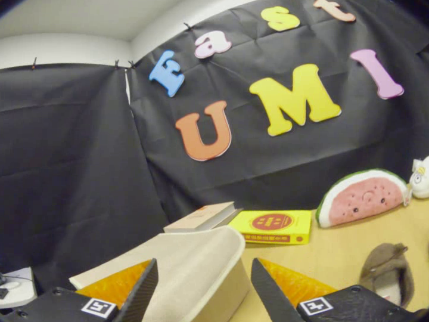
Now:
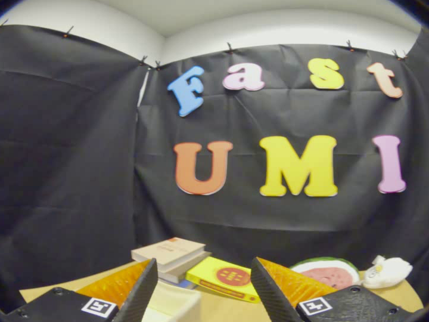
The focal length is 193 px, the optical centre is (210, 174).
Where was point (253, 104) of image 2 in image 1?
[229, 62]
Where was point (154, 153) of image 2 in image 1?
[159, 138]
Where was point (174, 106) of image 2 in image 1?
[161, 91]
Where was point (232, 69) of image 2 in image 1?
[198, 42]
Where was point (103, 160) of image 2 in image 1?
[114, 157]
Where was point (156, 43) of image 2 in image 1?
[122, 47]
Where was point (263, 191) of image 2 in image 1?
[270, 131]
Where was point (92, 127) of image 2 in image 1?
[93, 132]
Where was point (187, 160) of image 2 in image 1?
[190, 131]
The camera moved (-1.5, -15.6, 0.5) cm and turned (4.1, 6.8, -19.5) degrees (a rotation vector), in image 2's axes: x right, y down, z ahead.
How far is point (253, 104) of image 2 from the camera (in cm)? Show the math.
In image 1: (229, 62)
Lens distortion: too large to triangulate
Depth by eye ~ 94.7 cm
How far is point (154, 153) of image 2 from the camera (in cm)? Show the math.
In image 1: (159, 138)
Lens distortion: too large to triangulate
Depth by eye ~ 113.0 cm
